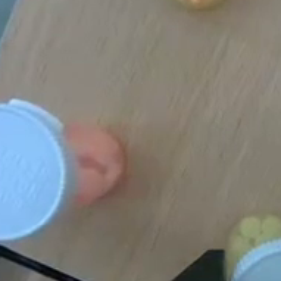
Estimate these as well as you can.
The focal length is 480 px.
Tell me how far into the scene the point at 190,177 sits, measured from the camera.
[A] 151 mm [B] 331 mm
A
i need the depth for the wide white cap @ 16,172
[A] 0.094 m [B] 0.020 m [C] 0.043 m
A
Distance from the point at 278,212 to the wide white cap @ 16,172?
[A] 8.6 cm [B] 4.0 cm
A
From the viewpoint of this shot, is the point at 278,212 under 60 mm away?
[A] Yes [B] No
B
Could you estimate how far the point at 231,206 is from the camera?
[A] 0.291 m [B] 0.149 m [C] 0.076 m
B
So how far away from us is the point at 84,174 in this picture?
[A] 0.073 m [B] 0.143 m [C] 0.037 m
B
